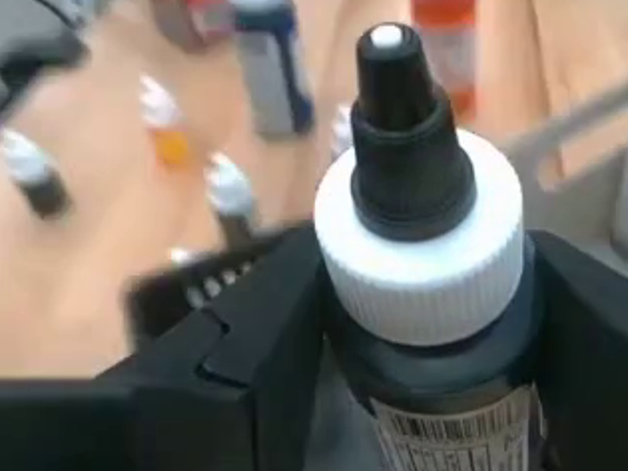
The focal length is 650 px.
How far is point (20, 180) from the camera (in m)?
0.313
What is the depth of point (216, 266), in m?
0.227
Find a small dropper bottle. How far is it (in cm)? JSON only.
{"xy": [164, 118], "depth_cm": 33.5}
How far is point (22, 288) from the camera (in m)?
0.294
